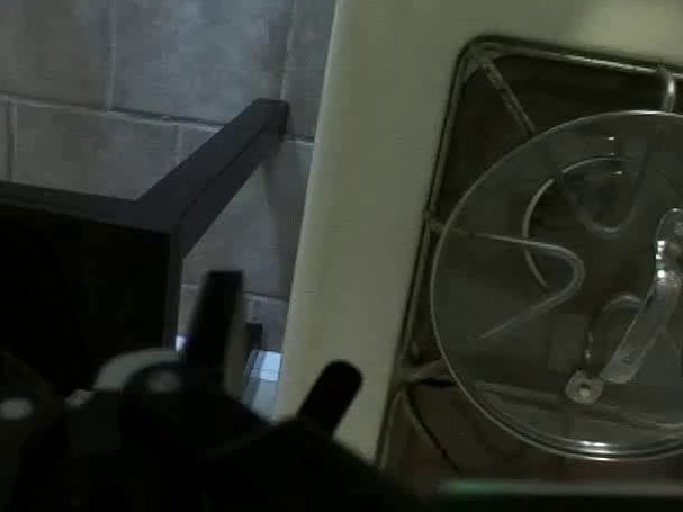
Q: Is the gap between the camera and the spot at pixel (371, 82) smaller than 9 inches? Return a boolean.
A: false
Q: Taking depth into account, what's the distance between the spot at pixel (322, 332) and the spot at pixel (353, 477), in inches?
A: 17.3 inches
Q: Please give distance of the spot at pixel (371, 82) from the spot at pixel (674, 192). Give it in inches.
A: 6.9 inches
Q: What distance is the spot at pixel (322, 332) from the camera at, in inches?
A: 20.8 inches
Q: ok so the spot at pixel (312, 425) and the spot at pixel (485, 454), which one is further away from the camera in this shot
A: the spot at pixel (485, 454)
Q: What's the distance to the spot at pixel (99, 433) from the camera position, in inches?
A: 4.4 inches
